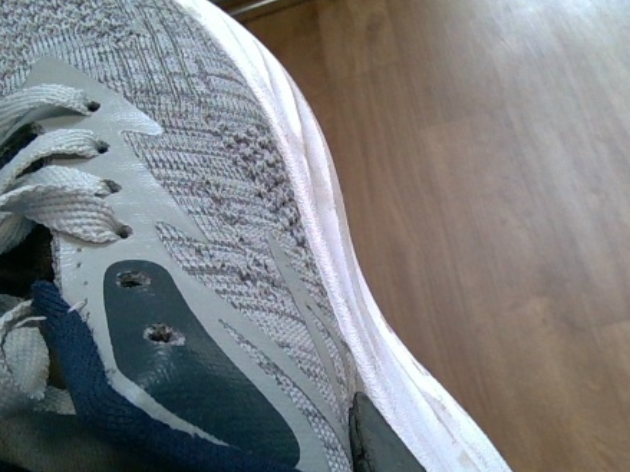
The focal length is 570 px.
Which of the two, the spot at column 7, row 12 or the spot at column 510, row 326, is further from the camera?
The spot at column 510, row 326 is the farther one.
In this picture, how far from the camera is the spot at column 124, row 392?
About 6.1 centimeters.
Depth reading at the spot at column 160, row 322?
7.2 centimeters.
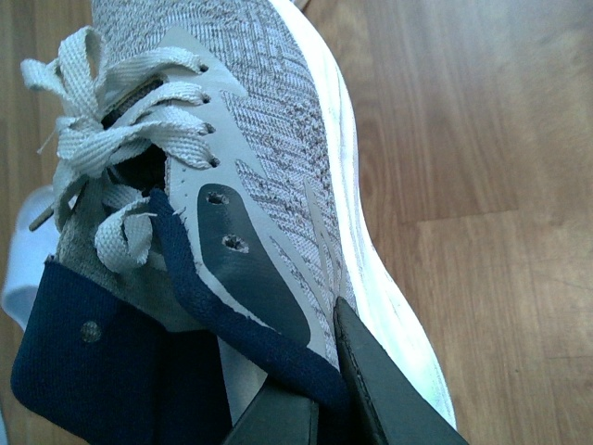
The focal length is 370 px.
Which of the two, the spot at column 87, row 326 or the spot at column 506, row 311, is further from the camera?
The spot at column 506, row 311 is the farther one.
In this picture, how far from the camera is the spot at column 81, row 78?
About 10.5 centimeters.
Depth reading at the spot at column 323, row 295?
8.3 centimeters.
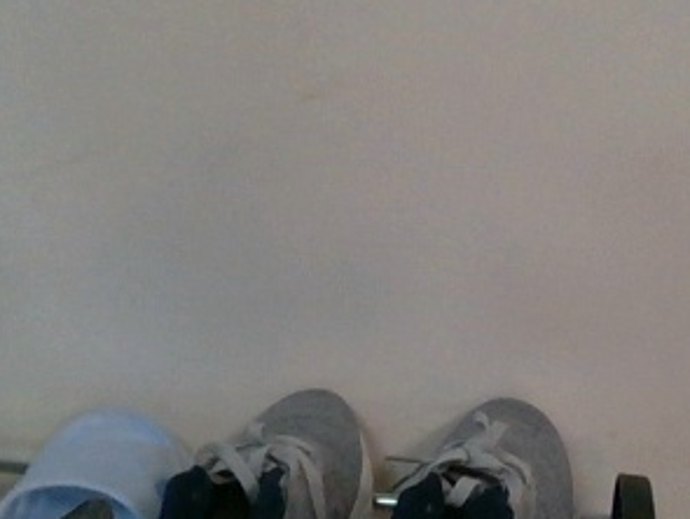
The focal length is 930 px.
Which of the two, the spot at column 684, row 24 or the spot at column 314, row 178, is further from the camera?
The spot at column 314, row 178 is the farther one.
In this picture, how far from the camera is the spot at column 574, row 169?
About 48.8 centimeters.
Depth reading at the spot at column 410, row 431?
57.6 centimeters.
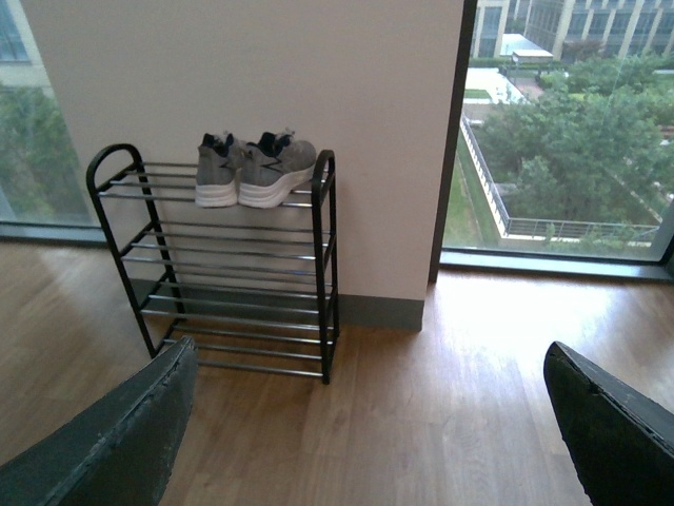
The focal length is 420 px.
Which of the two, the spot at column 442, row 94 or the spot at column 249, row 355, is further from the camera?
The spot at column 249, row 355 is the farther one.
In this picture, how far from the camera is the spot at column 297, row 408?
About 100.1 centimeters.
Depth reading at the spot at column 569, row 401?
9.0 centimeters.
